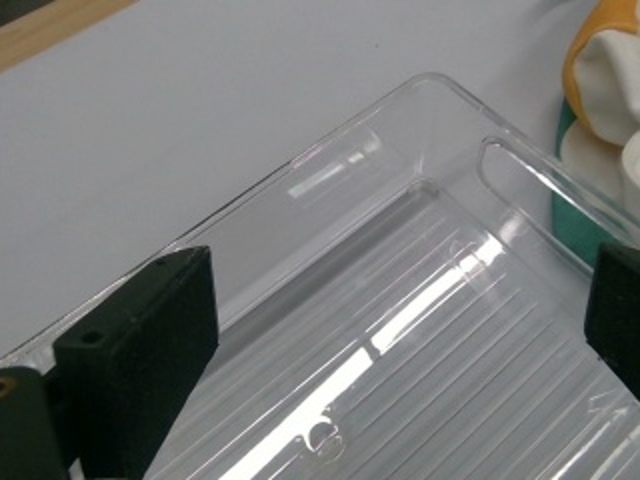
the point at column 413, row 117 compared to the point at column 575, row 323, nearer - The point at column 575, row 323.
the point at column 423, row 457 z distance from camera - 18.0 centimeters.
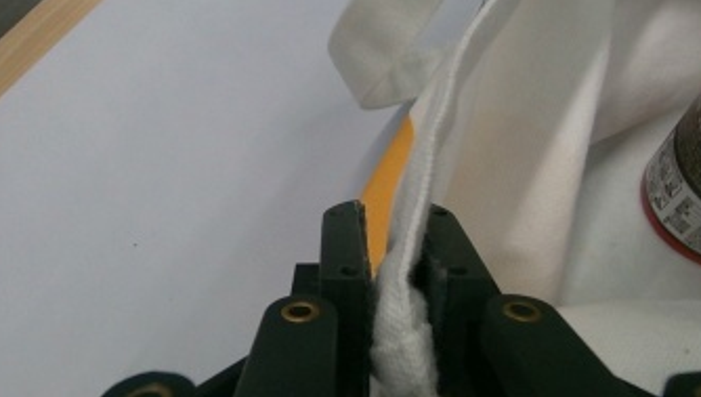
the point at column 82, row 137 compared to the point at column 672, row 95, nearer - The point at column 672, row 95.
the point at column 349, row 181 z distance from camera - 22.7 centimeters.
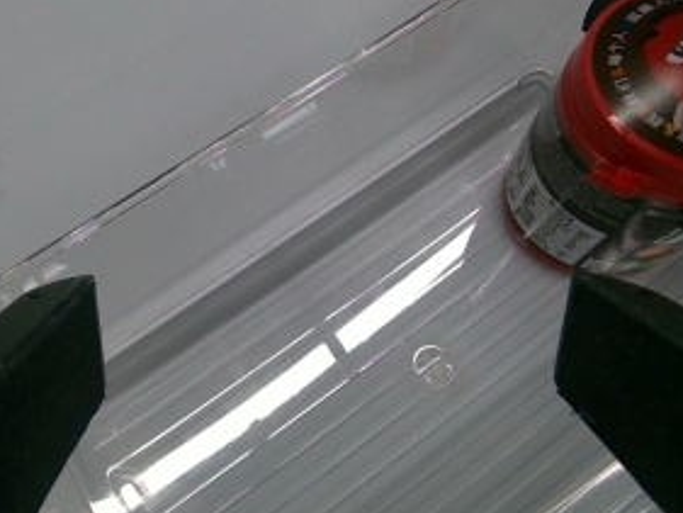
the point at column 674, row 156 compared to the point at column 83, row 246, nearer - The point at column 674, row 156.
the tub at column 657, row 122 z distance from camera - 14.3 centimeters.
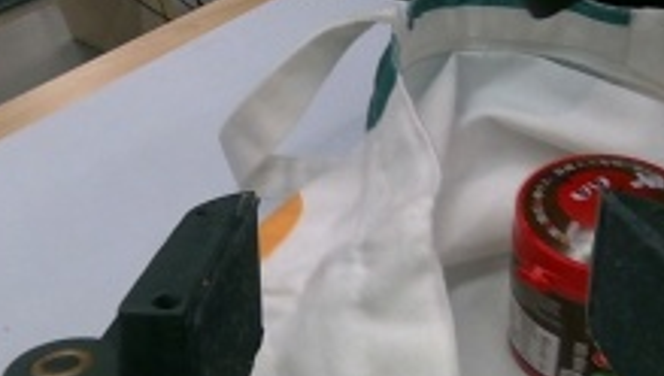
the point at column 19, row 235 compared to the point at column 610, row 374, nearer - The point at column 610, row 374.
the point at column 571, row 304 z distance from camera - 22.2 centimeters.
